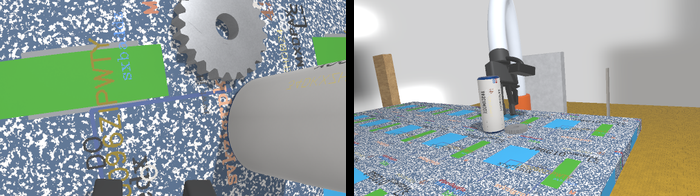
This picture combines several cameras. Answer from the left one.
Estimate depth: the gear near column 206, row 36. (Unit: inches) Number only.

5.3

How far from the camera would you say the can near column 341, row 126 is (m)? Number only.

0.079

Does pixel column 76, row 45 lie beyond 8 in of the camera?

No.

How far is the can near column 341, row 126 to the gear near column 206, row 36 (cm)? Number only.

7.8

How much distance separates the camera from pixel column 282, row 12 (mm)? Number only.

171

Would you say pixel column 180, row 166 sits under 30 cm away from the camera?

Yes.

